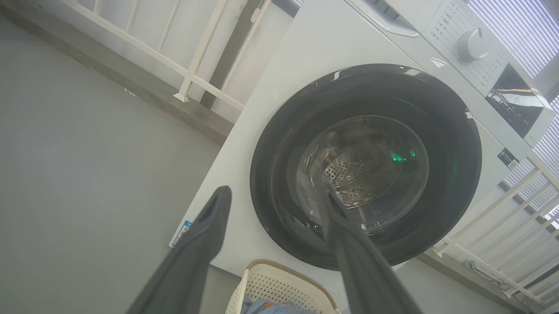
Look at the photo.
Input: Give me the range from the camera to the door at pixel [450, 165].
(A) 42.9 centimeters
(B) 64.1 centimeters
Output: (A)
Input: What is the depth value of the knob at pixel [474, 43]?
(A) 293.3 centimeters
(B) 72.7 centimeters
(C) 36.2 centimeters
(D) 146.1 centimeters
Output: (C)
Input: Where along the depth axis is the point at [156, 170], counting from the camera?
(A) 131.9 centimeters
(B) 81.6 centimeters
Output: (B)
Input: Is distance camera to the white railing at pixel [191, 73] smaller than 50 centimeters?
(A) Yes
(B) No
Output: (B)
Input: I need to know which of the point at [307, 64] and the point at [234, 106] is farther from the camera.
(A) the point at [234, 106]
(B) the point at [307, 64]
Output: (A)
